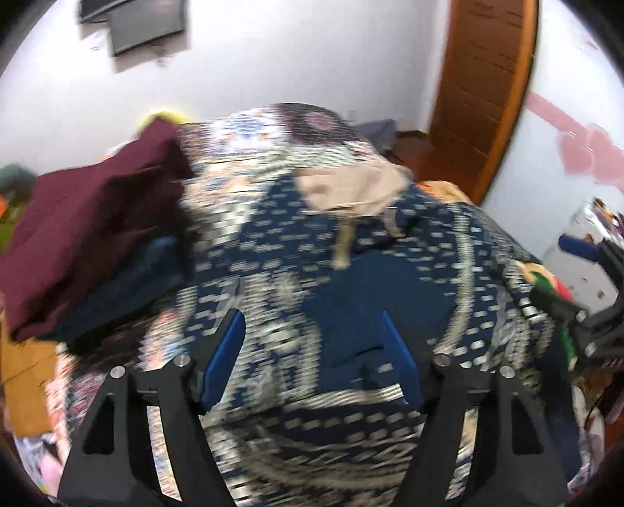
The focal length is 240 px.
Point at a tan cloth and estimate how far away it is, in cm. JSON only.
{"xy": [362, 189], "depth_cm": 33.8}
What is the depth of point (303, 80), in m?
1.169
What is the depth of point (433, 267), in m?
0.298
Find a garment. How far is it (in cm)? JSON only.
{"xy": [155, 270], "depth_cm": 21.4}
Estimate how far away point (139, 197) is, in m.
0.173
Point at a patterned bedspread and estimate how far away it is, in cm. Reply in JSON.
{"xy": [312, 421], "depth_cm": 17.1}
